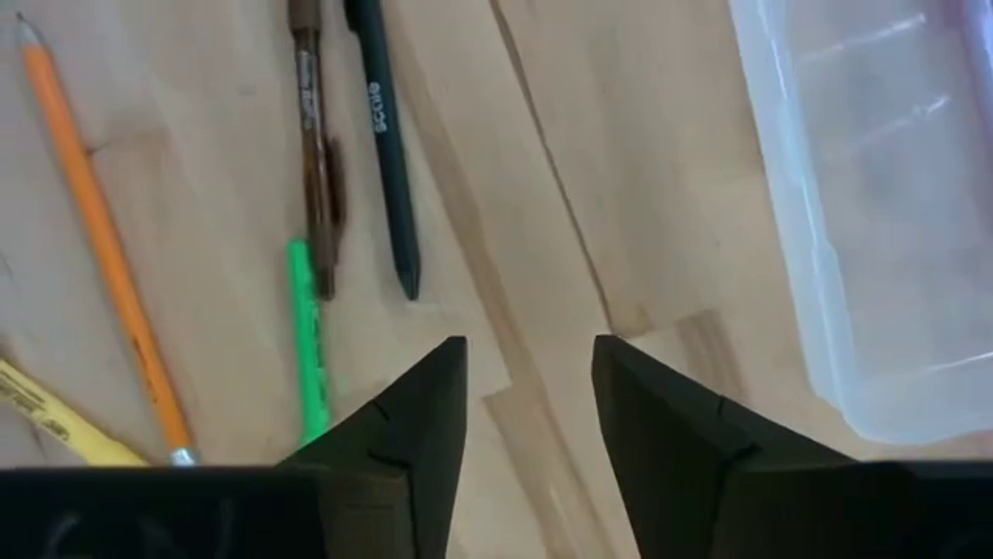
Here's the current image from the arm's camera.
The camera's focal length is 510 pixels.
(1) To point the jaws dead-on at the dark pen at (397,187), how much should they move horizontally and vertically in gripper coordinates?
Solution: Left: 4.7 centimeters and up: 2.1 centimeters.
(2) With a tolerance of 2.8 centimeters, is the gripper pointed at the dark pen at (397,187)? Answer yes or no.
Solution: No.
